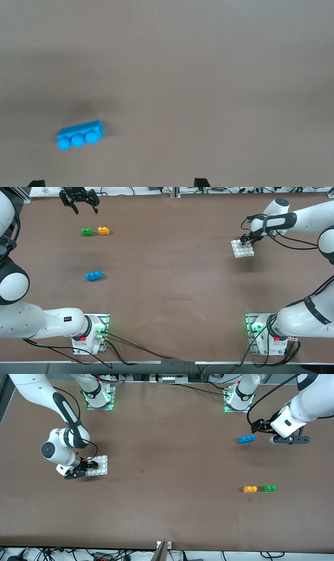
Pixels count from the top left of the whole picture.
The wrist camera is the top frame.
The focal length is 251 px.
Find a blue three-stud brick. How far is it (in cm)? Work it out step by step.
Location: (79, 134)
Edges: (56, 141), (103, 129)
Span in the image = sqrt((103 - 56)^2 + (141 - 129)^2) = 49 px
Physical span: about 10.2 cm
Distance = focal length * physical span / span in the image = 251 * 10.2 / 49 = 52.2 cm
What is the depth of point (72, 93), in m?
0.555
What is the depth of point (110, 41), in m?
0.520
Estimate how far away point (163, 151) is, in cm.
60.9
